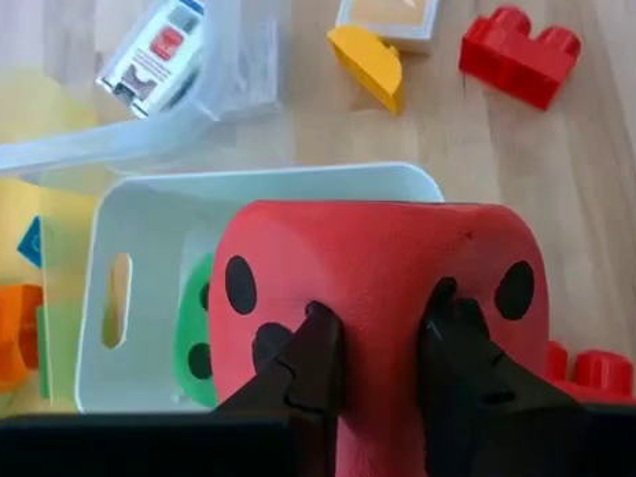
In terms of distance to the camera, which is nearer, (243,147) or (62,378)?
(62,378)

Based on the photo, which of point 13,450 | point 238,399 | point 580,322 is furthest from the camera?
point 580,322

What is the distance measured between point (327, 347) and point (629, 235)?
246 mm

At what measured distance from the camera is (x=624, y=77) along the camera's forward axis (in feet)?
0.861

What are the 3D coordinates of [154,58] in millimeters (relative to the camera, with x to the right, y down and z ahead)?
(-115, -127, 314)

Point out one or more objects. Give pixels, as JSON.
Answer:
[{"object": "green die", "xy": [197, 333]}]

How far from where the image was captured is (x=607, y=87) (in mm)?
264

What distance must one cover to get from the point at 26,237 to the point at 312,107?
0.236 metres

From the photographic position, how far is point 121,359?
0.266 m

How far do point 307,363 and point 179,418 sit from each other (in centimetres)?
3.8

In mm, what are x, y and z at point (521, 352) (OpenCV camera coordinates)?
(54, 30, 117)

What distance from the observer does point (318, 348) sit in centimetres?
7.8

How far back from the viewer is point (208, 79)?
0.565 feet

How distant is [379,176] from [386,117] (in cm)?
9.9

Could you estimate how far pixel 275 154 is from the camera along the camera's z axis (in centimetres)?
31.9

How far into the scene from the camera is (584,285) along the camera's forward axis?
0.822ft

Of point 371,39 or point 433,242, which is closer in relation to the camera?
point 433,242

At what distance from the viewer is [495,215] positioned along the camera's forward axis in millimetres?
114
